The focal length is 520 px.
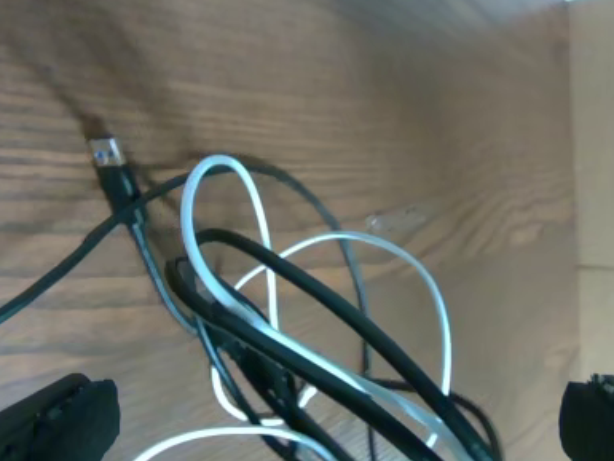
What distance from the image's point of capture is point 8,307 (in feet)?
0.681

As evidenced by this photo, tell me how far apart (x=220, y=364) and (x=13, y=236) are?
0.116 m

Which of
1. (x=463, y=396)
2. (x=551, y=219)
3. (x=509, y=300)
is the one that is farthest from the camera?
(x=551, y=219)

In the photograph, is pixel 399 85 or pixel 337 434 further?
pixel 399 85

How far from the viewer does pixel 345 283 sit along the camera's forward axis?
361mm

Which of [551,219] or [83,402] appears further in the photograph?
[551,219]

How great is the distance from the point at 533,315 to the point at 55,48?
0.594 meters

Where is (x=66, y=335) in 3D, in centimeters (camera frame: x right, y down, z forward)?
(-10.1, 4.4, 22.5)

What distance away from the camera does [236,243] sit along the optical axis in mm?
278

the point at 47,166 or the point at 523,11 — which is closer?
the point at 47,166

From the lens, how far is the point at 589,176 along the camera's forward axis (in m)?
0.759

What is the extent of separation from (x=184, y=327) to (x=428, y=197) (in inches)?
10.10

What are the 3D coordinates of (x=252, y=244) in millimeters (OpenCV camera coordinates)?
(-28, 7, 278)

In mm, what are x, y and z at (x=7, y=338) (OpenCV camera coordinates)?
(-116, 42, 209)

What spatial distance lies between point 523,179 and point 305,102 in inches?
15.19

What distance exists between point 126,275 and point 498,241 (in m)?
0.426

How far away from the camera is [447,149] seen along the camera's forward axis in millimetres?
470

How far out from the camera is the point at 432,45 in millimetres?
455

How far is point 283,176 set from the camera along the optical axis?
1.044ft

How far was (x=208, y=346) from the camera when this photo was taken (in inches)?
10.58

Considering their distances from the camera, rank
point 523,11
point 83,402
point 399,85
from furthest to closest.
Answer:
1. point 523,11
2. point 399,85
3. point 83,402

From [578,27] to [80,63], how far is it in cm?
76.7

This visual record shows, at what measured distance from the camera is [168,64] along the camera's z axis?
261mm
